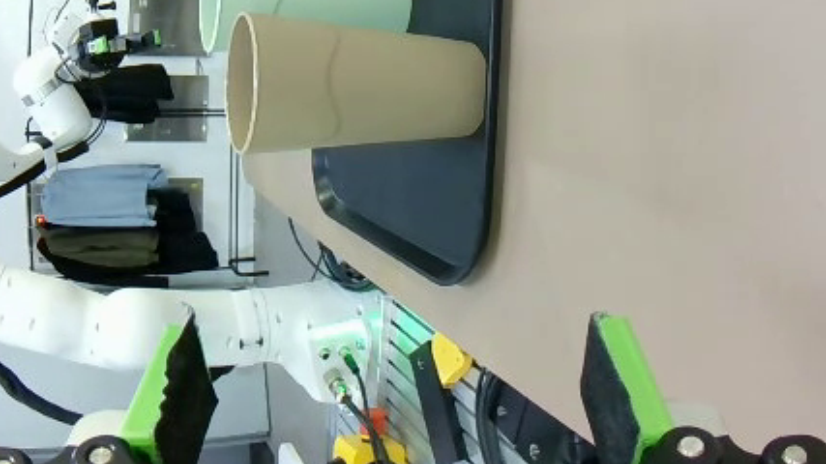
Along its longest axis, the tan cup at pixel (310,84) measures 16.9cm.
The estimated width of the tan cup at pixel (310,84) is 6.9cm.
